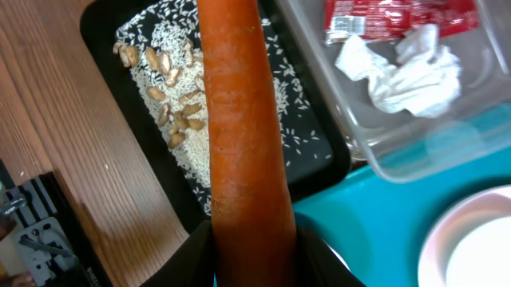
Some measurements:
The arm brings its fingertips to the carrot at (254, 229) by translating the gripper 0.0cm to the right, 1.4cm up and 1.1cm back.
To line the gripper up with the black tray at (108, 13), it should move 16.6cm to the left and 7.8cm up.
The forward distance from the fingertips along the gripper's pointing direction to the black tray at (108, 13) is 25.4cm.
